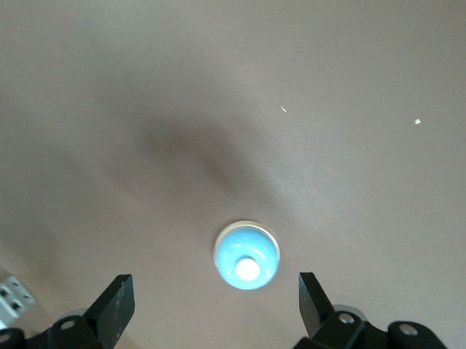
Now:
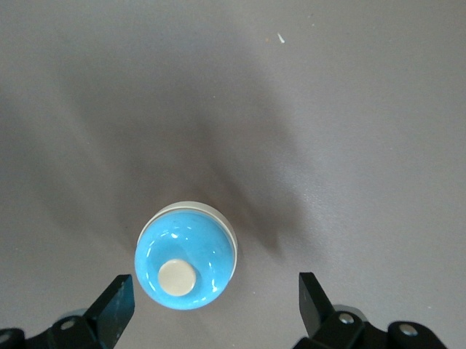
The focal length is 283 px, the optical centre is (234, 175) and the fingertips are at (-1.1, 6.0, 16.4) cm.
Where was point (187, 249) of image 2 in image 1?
[250, 251]
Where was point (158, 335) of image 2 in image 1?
[235, 311]
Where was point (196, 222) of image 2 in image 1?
[249, 234]
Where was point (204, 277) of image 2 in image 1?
[262, 266]
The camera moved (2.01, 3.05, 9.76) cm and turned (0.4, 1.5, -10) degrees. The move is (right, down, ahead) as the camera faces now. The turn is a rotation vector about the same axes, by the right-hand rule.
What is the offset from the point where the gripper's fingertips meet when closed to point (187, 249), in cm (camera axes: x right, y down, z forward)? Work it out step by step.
Same point in image 1: (250, 251)
Lens distortion: small
With the camera's turn undone = (250, 251) rotated by (-0.4, -1.5, 10) degrees = (229, 254)
Parallax in x = 229 - 187 = 42 px
Pixels from centre = 229 - 234 = -5 px
Depth = (focal length × move right - pixels from centre × move ahead) / parallax = (283 × 2.01 - (-5) × 9.76) / 42 = (568.83 - (-48.8)) / 42 = 617.63 / 42 = 14.7 cm
Right of the camera = (x - centre x) × depth / focal length = (187 - 234) × 14.7 / 283 = -2.4 cm
Down from the camera = (y - centre y) × depth / focal length = (249 - 175) × 14.7 / 283 = 3.8 cm
Offset = (right, down, depth) - fingertips = (-2.4, 3.8, 14.7) - (-1.1, 6.0, 16.4) = (-1.3, -2.2, -1.7) cm
Between the fingers? no
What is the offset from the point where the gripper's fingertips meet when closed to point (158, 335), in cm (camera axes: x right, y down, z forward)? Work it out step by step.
Same point in image 1: (235, 311)
Lens distortion: small
With the camera's turn undone = (235, 311) rotated by (-0.4, -1.5, 10) degrees = (204, 311)
Parallax in x = 204 - 158 = 46 px
Pixels from centre = 204 - 234 = -30 px
Depth = (focal length × move right - pixels from centre × move ahead) / parallax = (283 × 2.01 - (-30) × 9.76) / 46 = (568.83 - (-292.8)) / 46 = 861.63 / 46 = 18.7 cm
Right of the camera = (x - centre x) × depth / focal length = (158 - 234) × 18.7 / 283 = -5.0 cm
Down from the camera = (y - centre y) × depth / focal length = (335 - 175) × 18.7 / 283 = 10.6 cm
Offset = (right, down, depth) - fingertips = (-5.0, 10.6, 18.7) - (-1.1, 6.0, 16.4) = (-3.9, 4.6, 2.3) cm
Between the fingers? no
